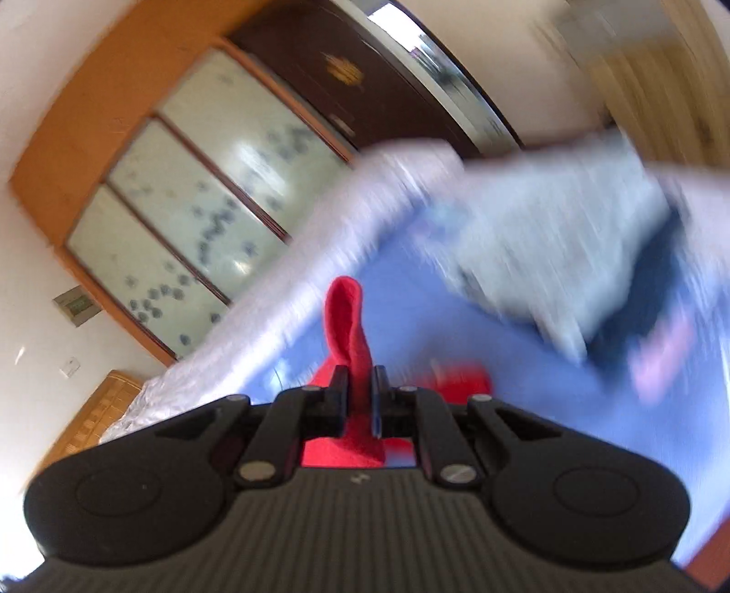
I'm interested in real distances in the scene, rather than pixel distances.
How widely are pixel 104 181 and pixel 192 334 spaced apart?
136.3 centimetres

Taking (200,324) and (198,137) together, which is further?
(200,324)

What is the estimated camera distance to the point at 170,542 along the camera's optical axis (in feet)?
0.111

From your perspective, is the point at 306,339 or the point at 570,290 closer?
the point at 570,290

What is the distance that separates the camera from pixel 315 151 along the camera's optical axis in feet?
6.904

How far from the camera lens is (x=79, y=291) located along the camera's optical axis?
2.040 m

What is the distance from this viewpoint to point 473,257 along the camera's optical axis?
40.1 cm

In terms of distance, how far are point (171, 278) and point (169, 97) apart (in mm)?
1304

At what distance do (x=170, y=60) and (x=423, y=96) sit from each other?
1.882m

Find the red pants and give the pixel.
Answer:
[347,319]

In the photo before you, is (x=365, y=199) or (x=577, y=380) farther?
(x=365, y=199)

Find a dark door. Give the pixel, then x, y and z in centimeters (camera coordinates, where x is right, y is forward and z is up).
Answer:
[365, 78], at (3.5, 212.3, 156.8)

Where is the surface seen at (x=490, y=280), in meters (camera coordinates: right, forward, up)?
(0.149, 0.373, 0.015)

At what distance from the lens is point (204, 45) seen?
166.1cm

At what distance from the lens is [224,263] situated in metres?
2.254

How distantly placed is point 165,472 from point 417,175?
941 millimetres

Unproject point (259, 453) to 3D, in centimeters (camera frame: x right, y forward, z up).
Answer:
(-2.1, 6.2, -3.3)

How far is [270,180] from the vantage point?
212.3cm

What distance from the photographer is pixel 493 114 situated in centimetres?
178.4
